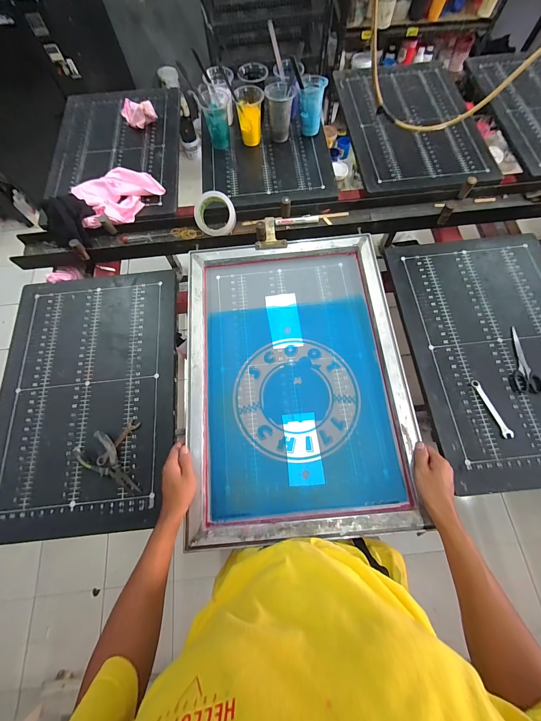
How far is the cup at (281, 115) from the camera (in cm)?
83.7
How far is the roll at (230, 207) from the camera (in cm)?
71.6
